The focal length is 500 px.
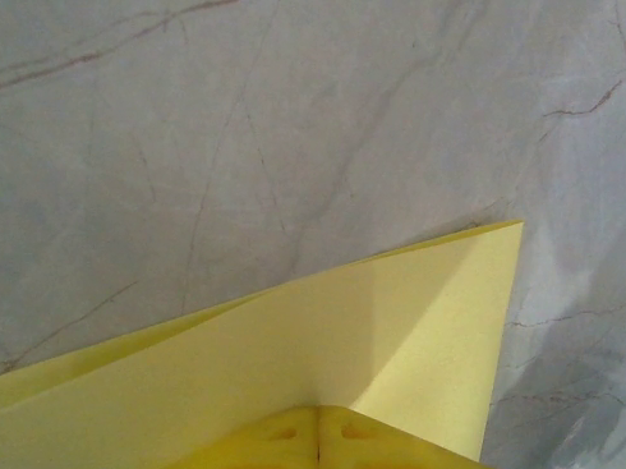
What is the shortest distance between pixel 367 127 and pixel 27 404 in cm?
6.0

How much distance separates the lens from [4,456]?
0.202 feet

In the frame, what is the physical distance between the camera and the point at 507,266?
0.364 feet

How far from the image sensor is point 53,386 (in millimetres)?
62

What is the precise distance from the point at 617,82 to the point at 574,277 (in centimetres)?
5.1

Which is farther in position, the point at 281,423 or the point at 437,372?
the point at 437,372

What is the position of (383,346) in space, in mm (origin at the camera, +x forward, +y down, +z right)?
(96, 22, 14)

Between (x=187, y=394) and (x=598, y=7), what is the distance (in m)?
0.108

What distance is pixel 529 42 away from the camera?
0.307 ft

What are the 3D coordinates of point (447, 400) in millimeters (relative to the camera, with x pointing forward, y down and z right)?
(115, 38, 31)

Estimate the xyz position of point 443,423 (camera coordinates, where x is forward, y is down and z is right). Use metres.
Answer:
(0.118, 0.045, 0.031)

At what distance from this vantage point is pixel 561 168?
114mm

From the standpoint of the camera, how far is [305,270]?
0.081 metres

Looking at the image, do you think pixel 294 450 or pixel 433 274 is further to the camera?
pixel 433 274

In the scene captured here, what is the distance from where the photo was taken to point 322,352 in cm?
8.7

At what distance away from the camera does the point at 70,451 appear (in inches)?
2.62

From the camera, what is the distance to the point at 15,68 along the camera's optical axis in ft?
0.165

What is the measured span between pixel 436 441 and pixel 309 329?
0.057 metres

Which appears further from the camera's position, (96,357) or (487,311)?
(487,311)

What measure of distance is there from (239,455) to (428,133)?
2.35 inches

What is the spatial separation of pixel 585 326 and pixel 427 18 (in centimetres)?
11.5
